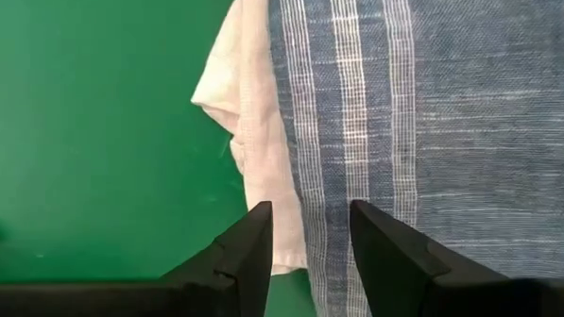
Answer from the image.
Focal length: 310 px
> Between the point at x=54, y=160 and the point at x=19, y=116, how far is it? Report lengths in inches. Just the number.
1.1
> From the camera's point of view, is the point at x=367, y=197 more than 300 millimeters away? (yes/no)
no
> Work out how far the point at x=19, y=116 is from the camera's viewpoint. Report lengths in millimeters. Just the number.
161
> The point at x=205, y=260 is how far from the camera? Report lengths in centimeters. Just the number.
6.3
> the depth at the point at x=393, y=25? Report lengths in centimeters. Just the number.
10.8
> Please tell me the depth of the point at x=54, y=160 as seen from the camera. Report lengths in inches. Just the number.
6.5
